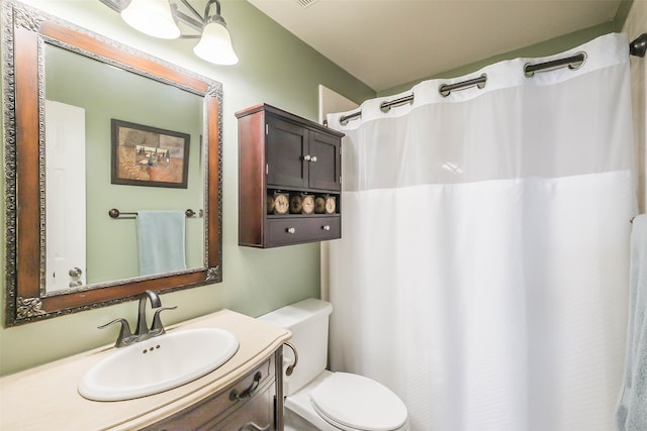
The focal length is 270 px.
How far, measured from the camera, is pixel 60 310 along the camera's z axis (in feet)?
2.80

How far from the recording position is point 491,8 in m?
1.46

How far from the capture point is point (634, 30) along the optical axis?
121 centimetres

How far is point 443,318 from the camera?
4.70 ft

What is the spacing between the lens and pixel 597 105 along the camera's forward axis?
1.11m

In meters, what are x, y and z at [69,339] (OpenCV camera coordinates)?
(-0.82, 0.40, 0.88)

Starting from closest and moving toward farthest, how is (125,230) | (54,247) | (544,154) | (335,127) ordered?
(54,247) < (125,230) < (544,154) < (335,127)

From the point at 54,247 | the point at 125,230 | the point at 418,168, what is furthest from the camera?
the point at 418,168

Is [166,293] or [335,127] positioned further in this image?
[335,127]

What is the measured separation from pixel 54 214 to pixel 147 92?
0.55 meters

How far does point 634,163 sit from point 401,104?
1040 mm

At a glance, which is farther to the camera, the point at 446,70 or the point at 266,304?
the point at 446,70

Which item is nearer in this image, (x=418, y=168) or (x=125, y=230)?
(x=125, y=230)

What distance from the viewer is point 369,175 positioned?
171cm

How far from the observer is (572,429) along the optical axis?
117cm

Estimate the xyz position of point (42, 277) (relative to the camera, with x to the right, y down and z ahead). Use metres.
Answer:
(-0.85, 0.19, 0.83)

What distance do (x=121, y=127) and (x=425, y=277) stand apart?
5.02 ft

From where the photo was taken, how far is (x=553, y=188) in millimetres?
1212

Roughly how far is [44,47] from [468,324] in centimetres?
198

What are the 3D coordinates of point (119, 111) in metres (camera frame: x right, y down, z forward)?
(-0.75, -0.38, 1.00)

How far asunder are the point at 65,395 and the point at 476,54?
2651mm

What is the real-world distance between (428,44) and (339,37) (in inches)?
23.5

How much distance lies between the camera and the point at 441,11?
1472mm
